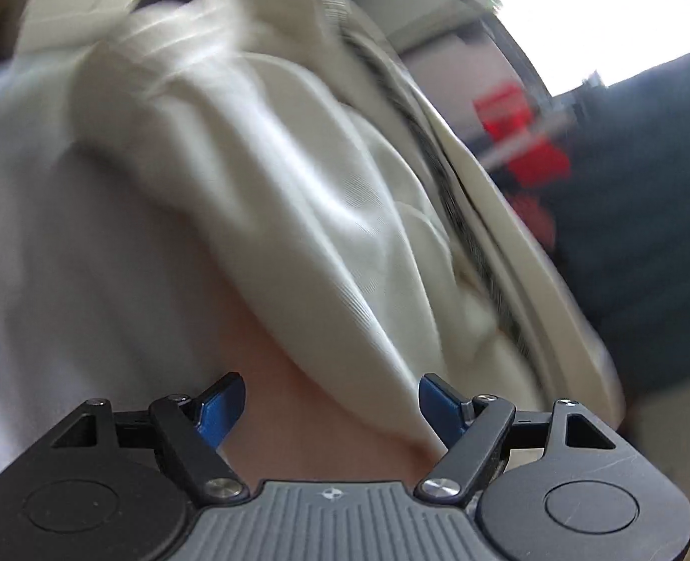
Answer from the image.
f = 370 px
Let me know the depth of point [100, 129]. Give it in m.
That's 0.119 m.
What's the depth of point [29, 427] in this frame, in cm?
It's 7.6 cm away.
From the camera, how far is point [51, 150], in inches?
Its depth is about 4.3 in.
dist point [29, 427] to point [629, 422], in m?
The distance is about 2.313 m.
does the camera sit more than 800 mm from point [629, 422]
yep
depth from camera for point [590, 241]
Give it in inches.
Its depth is about 58.4 in.
